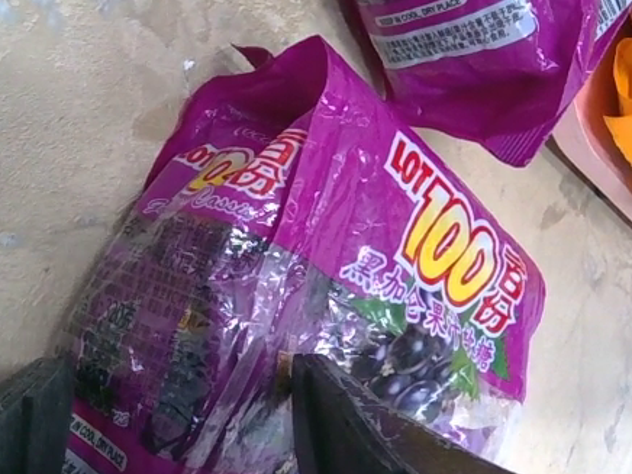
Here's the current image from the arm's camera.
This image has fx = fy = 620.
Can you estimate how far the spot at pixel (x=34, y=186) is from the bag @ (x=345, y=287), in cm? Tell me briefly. Just about 7.9 centimetres.
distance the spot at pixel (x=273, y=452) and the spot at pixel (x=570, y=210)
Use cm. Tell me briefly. Around 31.1 centimetres.
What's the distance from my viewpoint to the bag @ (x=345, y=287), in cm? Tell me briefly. Roughly 14.6 centimetres from the viewpoint.
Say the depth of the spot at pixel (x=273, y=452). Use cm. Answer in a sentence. That's 13.7 centimetres.
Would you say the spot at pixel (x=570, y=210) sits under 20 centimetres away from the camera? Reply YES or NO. NO
